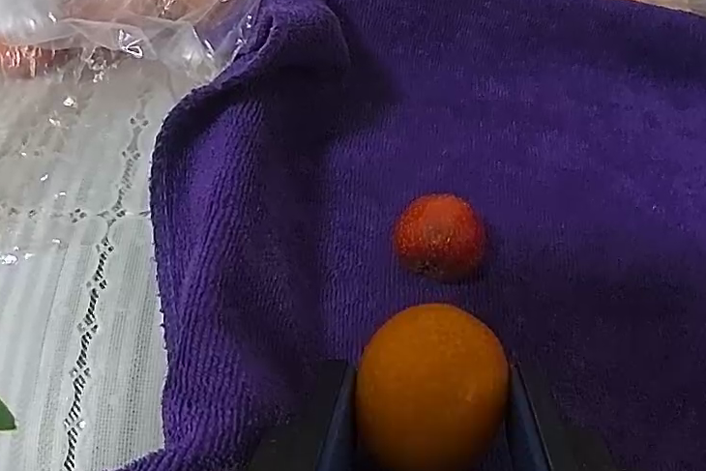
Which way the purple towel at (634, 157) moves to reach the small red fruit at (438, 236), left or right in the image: left.
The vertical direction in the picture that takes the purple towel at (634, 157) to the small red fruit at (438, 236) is down.
